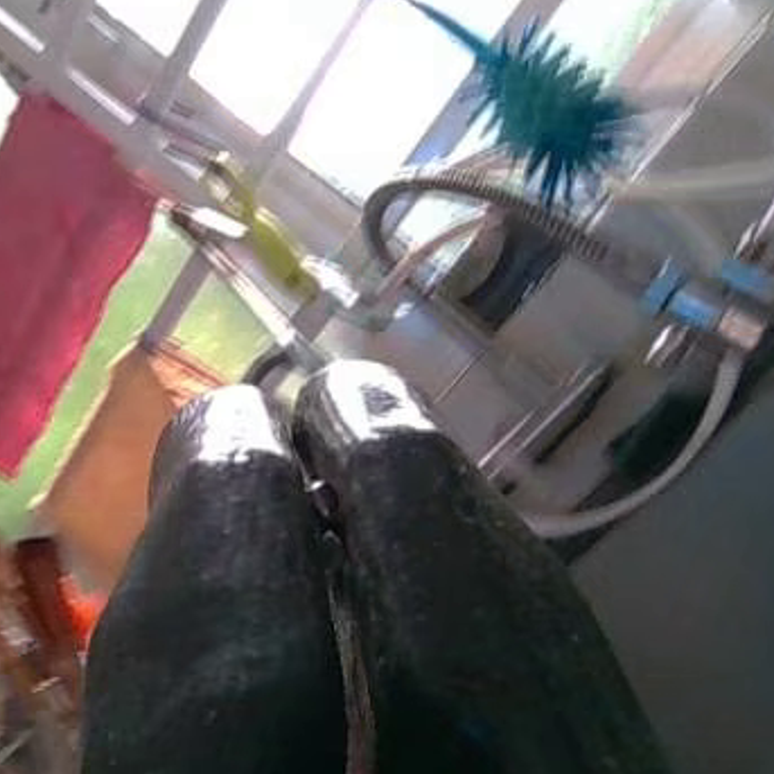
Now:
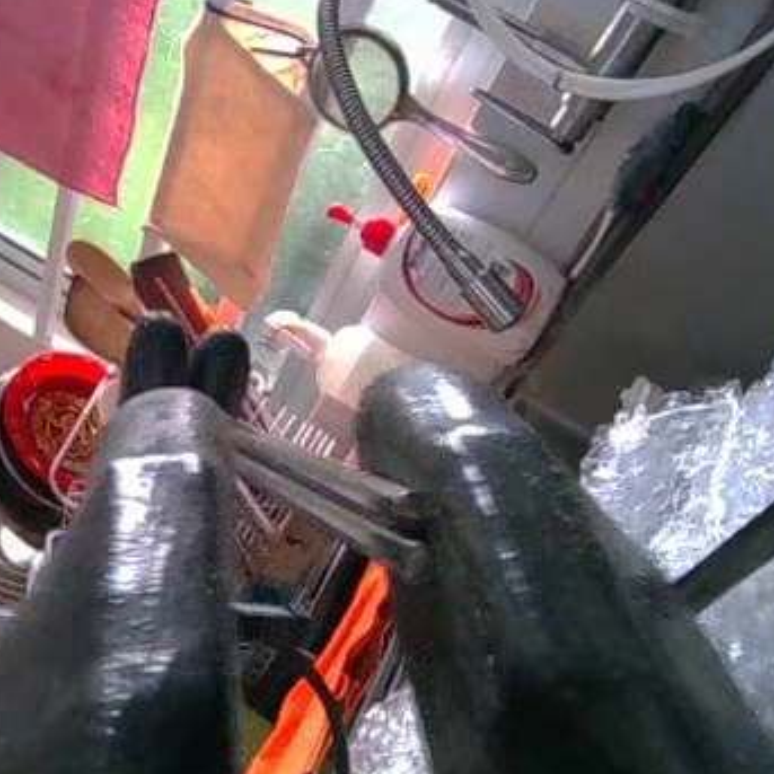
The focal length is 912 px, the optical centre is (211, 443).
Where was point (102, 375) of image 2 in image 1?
out of view
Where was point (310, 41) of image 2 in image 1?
hidden
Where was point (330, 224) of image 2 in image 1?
hidden
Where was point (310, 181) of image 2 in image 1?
hidden
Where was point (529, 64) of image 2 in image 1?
hidden
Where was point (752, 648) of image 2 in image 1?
out of view
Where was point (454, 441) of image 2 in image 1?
on the gripper
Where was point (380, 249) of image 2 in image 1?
hidden
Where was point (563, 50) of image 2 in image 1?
hidden
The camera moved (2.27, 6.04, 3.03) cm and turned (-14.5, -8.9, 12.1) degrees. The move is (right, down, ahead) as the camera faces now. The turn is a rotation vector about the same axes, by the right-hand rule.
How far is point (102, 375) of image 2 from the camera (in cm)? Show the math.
In image 1: out of view, so can't triangulate
Depth by eye ~ 86.4 cm
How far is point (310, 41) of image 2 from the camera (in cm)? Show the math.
In image 1: hidden, so can't triangulate
Depth by eye ~ 71.5 cm
